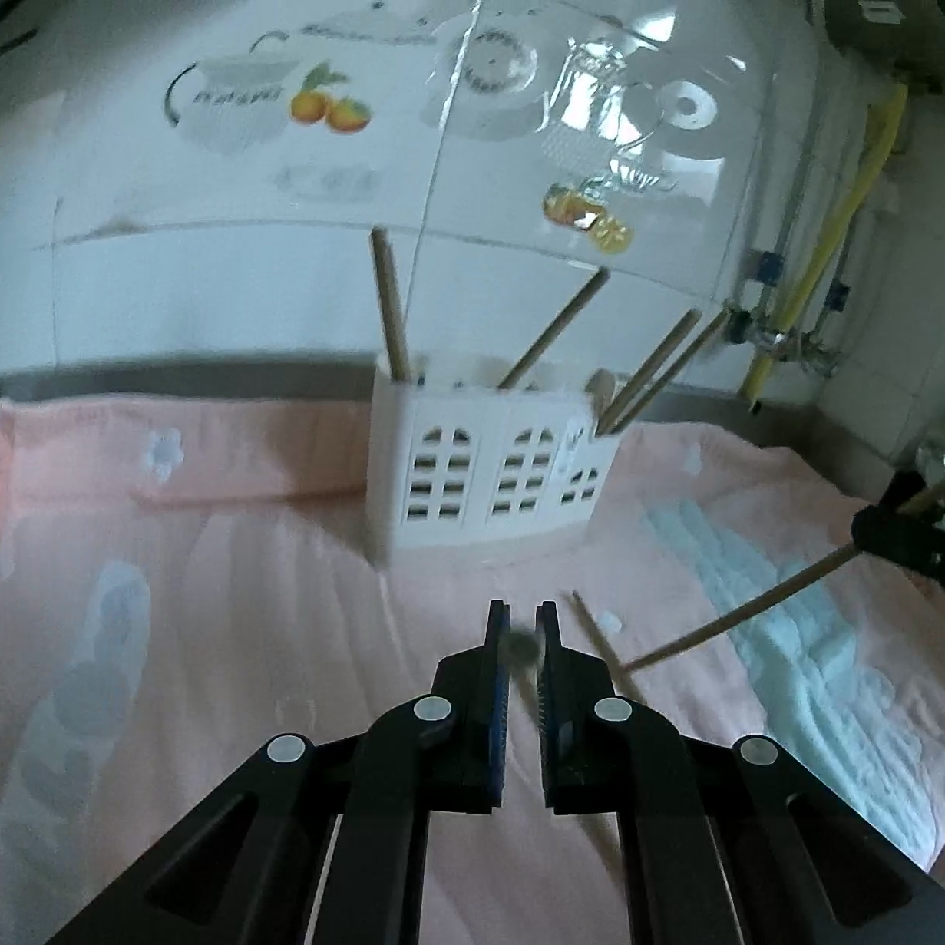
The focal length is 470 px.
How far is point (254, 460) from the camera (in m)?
0.338
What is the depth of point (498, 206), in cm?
34.4
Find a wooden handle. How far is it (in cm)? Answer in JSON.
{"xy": [384, 265], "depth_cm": 19.1}
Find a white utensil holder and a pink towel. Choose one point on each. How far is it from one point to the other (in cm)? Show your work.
White utensil holder: pixel (470, 462), depth ≈ 30.5 cm
Pink towel: pixel (175, 597), depth ≈ 25.0 cm
Gap in the image plane ≈ 21.9 cm
Depth gap = 30.5 - 25.0 = 5.5 cm
Total distance = sqrt(gap in the image plane^2 + depth gap^2) = sqrt(21.9^2 + 5.5^2) = 22.6 cm
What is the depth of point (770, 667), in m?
0.320
